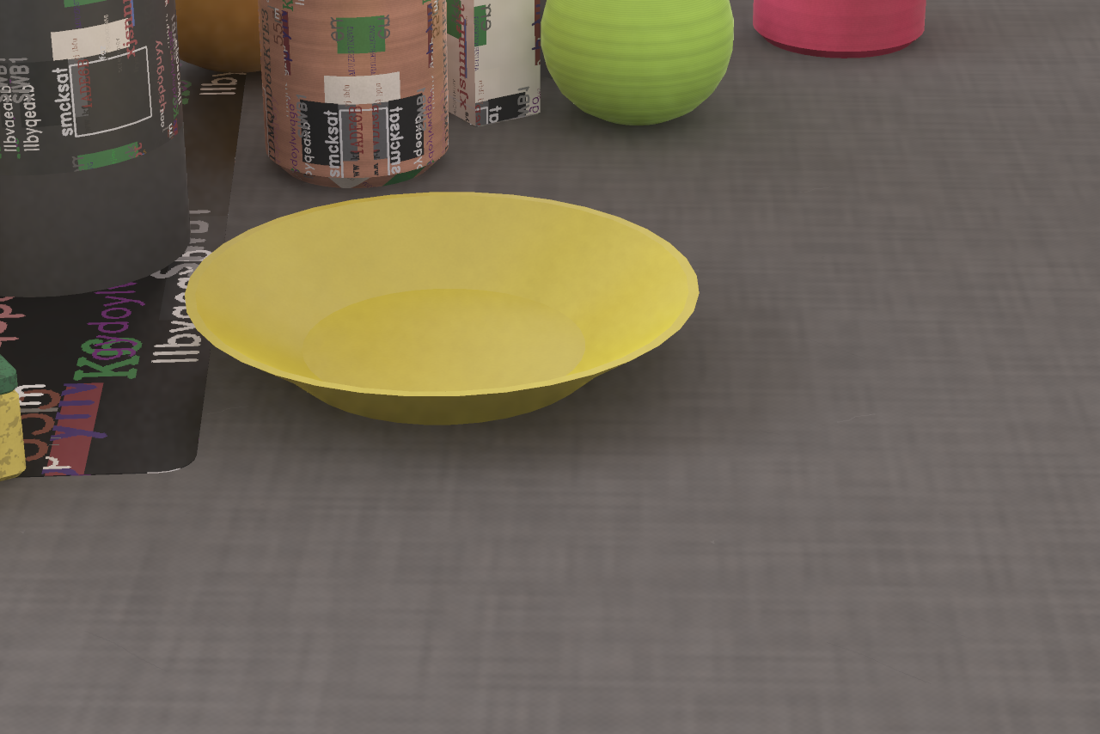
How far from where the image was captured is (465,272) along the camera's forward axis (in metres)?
0.77

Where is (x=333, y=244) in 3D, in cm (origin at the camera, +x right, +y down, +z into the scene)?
(-6.7, -3.8, 76.4)

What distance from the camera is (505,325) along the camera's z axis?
73.7cm

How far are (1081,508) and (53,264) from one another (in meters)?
0.32

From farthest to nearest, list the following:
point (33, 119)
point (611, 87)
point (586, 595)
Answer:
point (611, 87), point (33, 119), point (586, 595)

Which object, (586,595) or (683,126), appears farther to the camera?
(683,126)

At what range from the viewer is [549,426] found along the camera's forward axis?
2.249 feet

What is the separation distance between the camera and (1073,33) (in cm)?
100.6

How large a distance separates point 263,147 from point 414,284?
14.9 centimetres

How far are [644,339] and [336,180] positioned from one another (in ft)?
0.62

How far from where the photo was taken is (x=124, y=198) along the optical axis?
76.4 centimetres

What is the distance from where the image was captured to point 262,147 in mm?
887

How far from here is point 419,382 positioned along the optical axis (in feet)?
2.30

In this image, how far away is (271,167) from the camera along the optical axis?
86.9cm

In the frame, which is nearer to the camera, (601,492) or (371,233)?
(601,492)

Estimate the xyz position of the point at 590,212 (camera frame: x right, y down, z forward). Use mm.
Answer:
(13, -48, 767)

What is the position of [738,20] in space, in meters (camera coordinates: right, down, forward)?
(0.078, -0.143, 1.023)

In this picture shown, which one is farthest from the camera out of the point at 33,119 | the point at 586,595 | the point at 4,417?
the point at 33,119

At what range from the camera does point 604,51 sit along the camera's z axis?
87.1cm

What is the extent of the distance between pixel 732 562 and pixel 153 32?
0.865 feet

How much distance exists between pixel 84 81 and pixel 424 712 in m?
0.27

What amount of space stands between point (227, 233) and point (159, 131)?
5.5 cm

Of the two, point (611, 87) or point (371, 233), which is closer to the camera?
point (371, 233)
